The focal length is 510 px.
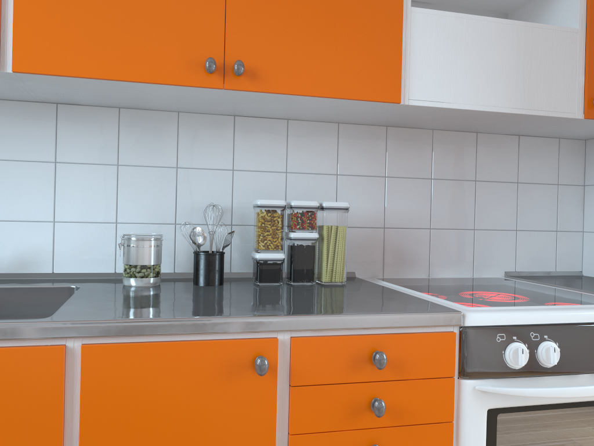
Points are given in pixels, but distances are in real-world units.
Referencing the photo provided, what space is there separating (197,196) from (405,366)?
0.89 metres

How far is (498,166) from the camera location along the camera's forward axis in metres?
1.99

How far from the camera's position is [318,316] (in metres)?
1.12

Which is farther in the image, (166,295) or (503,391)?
(166,295)

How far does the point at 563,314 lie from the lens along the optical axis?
127 cm

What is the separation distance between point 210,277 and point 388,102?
0.73m

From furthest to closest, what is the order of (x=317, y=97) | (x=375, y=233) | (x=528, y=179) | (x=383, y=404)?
(x=528, y=179), (x=375, y=233), (x=317, y=97), (x=383, y=404)

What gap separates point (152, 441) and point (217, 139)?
1.00 m

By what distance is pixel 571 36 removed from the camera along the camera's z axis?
165 cm

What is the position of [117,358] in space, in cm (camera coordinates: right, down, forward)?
(-33, 28, 102)

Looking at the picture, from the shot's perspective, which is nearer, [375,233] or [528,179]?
[375,233]

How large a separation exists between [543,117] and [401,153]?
18.7 inches

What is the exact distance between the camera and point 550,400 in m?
1.26

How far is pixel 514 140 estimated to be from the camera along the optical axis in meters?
2.01

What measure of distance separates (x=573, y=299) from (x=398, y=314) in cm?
61

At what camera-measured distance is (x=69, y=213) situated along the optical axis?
162 centimetres

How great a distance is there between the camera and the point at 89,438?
1009 mm

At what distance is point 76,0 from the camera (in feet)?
4.22

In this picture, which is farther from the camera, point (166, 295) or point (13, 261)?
point (13, 261)

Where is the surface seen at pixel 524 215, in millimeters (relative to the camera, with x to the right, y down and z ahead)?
(952, -6, 2019)

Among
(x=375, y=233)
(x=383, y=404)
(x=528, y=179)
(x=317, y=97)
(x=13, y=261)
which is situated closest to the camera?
(x=383, y=404)

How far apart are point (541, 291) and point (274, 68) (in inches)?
41.6

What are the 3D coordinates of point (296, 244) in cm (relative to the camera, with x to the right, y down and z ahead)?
(4, 8, 158)
